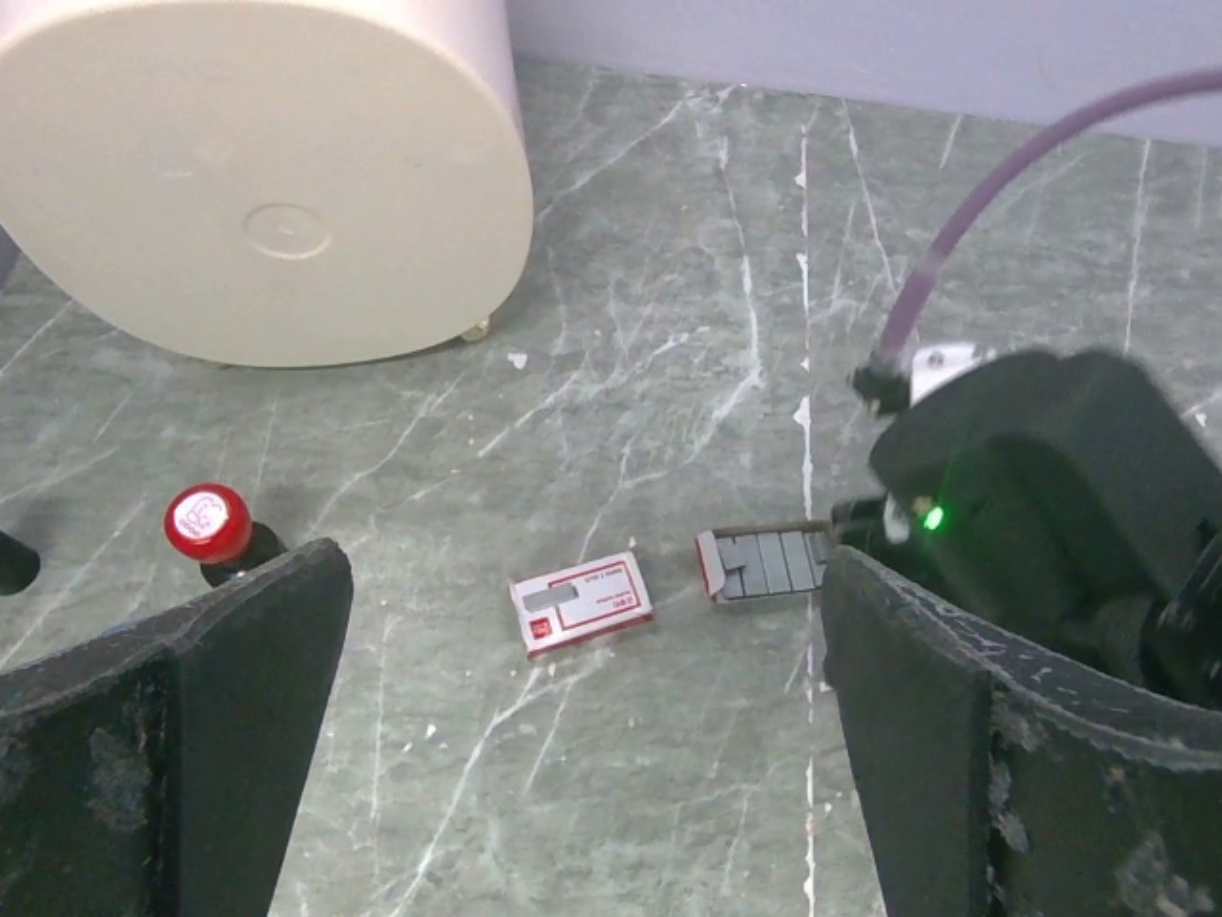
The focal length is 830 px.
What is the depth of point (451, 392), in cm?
49.7
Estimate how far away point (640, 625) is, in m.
0.443
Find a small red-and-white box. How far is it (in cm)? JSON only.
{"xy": [581, 602], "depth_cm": 42.9}
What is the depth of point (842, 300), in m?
0.548
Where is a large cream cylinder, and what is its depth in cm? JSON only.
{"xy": [251, 163], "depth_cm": 33.7}
